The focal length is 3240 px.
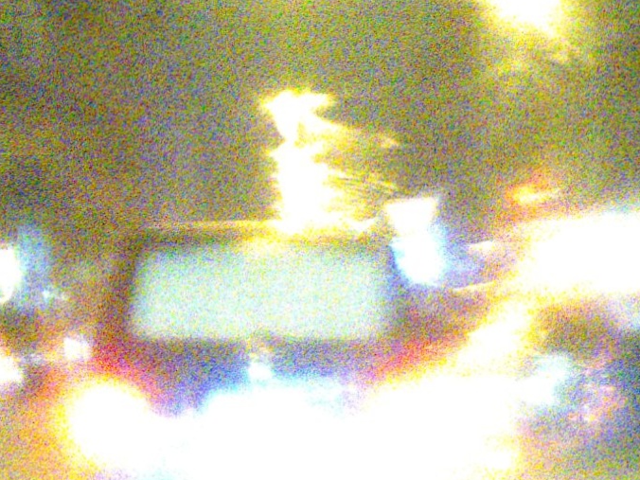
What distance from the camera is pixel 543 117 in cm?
6498

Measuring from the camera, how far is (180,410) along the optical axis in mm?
16773

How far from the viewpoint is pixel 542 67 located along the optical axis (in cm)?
6512

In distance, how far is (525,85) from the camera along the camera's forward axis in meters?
65.0

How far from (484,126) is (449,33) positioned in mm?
1962

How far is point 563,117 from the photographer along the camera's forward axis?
65.0 meters

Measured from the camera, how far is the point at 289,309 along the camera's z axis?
16848mm

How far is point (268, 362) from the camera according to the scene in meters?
16.8

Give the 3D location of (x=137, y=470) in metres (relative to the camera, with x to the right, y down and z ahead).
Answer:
(-0.94, 1.19, 16.79)

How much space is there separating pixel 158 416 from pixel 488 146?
48.4 metres

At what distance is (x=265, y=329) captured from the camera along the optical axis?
55.4ft

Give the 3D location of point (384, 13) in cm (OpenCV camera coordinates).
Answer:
(131, -450, 6515)

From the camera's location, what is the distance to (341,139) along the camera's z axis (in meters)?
65.2

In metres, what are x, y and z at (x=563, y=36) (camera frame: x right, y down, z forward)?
(4.86, -4.03, 64.80)
